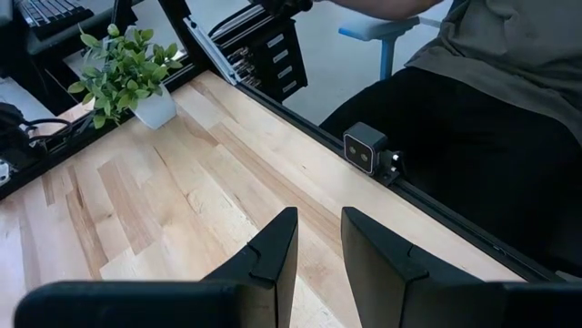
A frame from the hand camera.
Prompt: Which way, and how far, should the hand shift sideways to be centered on the green plant at (122, 83)? Report lengths in cm. No need to be exact. Format: JSON Use signs: + is right.
Response: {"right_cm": -26}

Prompt: How far forward until the jaws are level with the green plant at (122, 83)? Report lengths in cm. No need to be exact. Format: JSON
Response: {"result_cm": 35}

Prompt: Using the camera on the wrist, should the hand be nudged up or down to point right at the green plant at (122, 83)? Format: JSON
Response: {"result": "up"}

